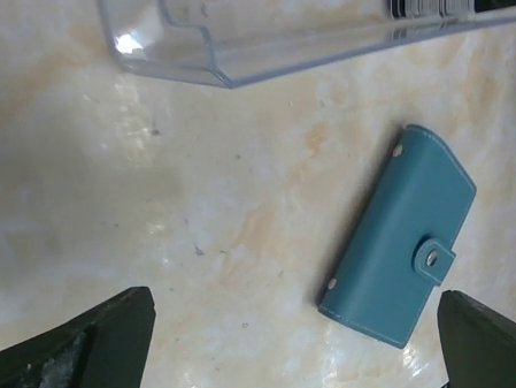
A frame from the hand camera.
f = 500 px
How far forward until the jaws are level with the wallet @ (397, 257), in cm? 7.6 centimeters
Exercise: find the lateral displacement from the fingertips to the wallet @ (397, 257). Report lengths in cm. right by 5.4 centimeters
